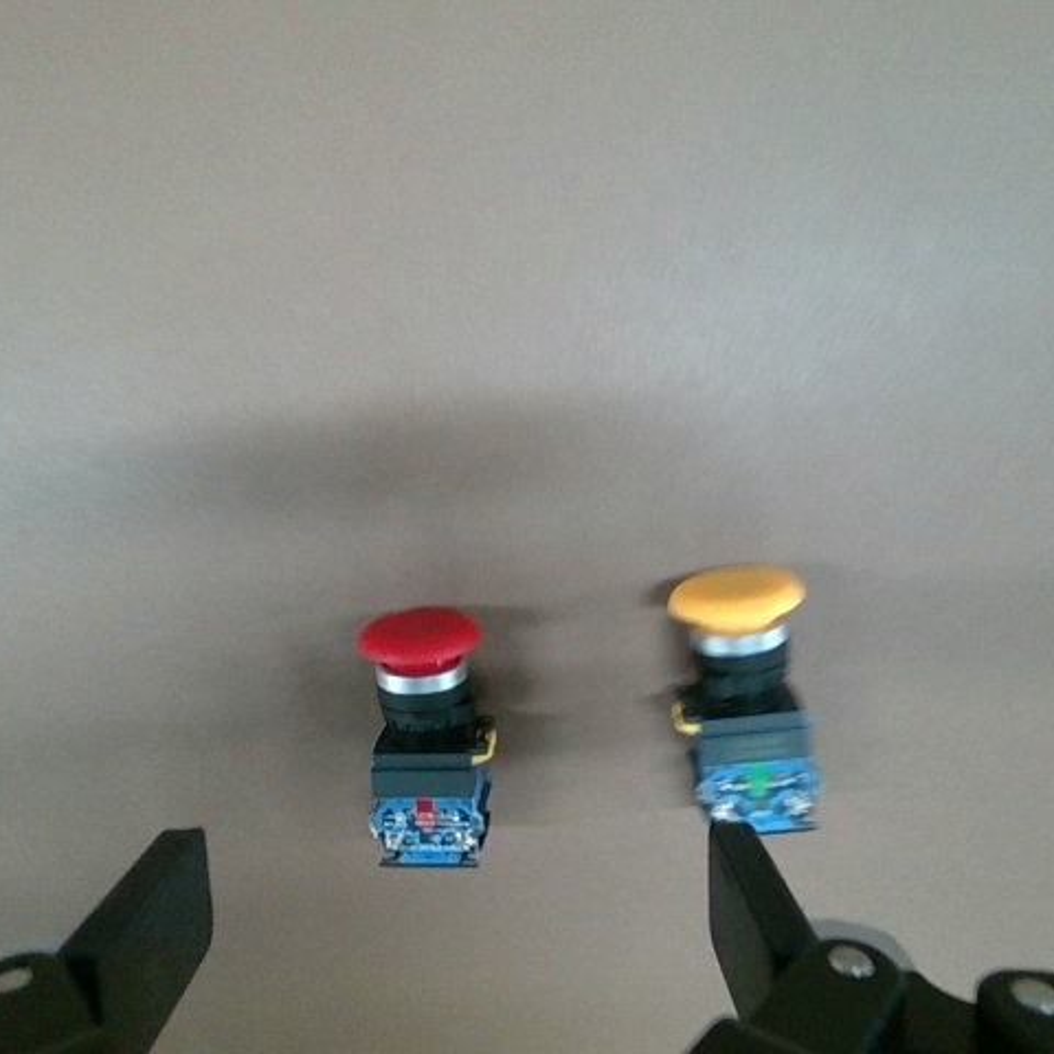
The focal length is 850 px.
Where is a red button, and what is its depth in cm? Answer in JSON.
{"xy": [418, 642], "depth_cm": 25.6}
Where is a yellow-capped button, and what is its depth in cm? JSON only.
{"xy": [725, 602], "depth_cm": 24.5}
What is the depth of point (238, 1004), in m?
0.31
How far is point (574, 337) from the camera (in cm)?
26.0
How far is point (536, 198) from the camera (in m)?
0.25
